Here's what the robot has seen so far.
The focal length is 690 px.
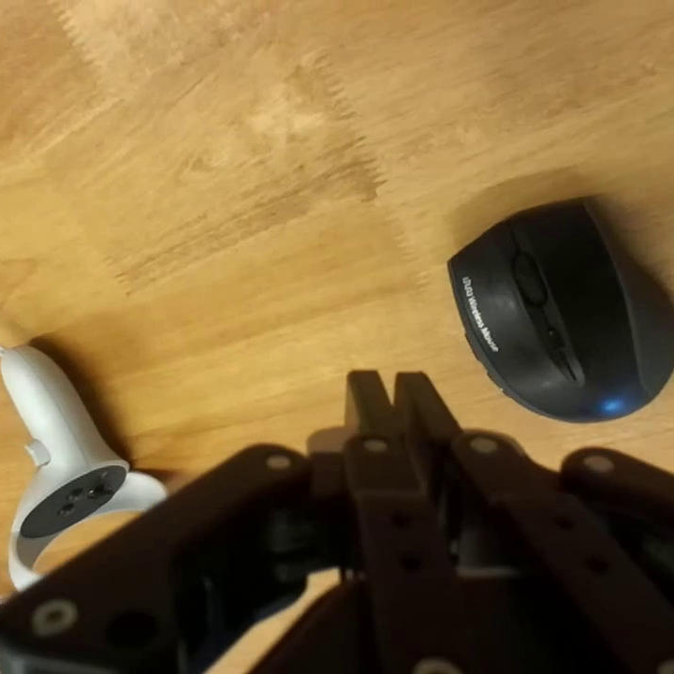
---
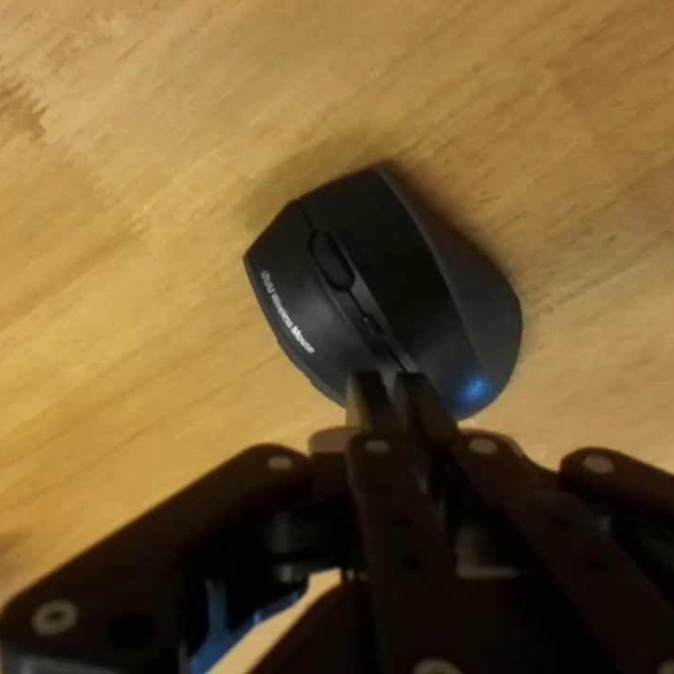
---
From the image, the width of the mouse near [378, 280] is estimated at 89mm.
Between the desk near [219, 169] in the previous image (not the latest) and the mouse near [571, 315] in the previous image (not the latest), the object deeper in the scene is the desk.
